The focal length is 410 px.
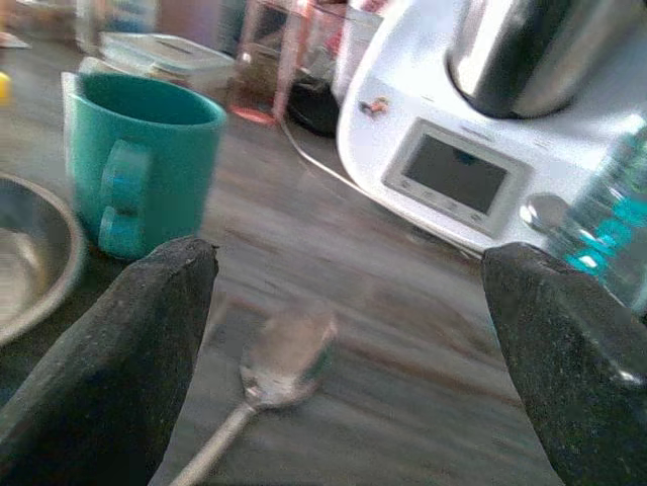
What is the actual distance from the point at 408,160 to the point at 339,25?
0.294m

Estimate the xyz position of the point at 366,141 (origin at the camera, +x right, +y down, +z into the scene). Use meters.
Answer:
(0.041, -0.099, 0.419)

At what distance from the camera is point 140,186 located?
0.624 feet

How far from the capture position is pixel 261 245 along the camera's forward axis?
30.6 cm

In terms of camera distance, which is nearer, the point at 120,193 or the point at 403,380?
the point at 120,193

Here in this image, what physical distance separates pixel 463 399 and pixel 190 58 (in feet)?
1.517

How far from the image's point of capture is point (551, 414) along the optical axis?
0.073m

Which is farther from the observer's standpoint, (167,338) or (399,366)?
(399,366)

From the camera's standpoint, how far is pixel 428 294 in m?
0.323

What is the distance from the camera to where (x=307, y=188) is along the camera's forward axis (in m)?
0.421

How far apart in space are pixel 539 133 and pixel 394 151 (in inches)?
5.55

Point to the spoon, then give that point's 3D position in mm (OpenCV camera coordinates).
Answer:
(273, 370), at (-26, 65, 205)

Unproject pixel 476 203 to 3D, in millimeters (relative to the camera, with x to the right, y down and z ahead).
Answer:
(141, -33, 386)

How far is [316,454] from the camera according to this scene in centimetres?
18.3

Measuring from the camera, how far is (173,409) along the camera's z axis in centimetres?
7.6

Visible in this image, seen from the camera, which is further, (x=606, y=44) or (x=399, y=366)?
(x=606, y=44)

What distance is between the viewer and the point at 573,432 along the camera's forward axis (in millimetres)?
67

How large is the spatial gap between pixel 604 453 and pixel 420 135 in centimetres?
38.2
